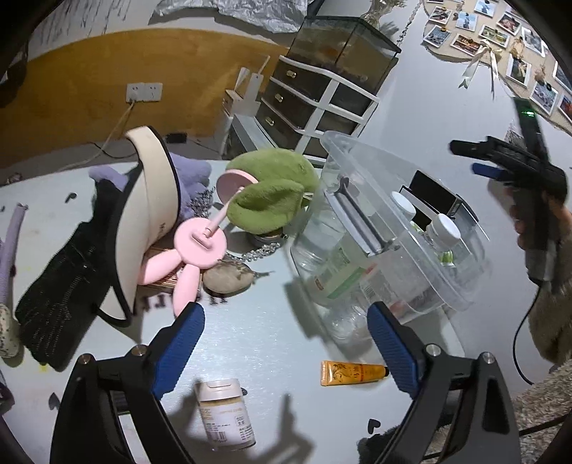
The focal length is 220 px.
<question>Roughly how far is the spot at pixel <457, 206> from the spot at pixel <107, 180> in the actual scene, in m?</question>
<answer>About 0.604 m.</answer>
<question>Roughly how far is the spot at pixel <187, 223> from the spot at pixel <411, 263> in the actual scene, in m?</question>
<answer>About 0.266 m.</answer>
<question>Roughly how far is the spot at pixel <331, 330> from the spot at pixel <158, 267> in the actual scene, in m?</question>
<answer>About 0.253 m.</answer>
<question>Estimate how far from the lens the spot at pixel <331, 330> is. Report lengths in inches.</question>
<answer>About 12.0 in.</answer>
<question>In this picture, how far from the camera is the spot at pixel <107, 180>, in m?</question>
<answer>About 0.215 m.</answer>
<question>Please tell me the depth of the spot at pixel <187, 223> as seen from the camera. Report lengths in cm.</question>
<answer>About 27.4 cm.</answer>
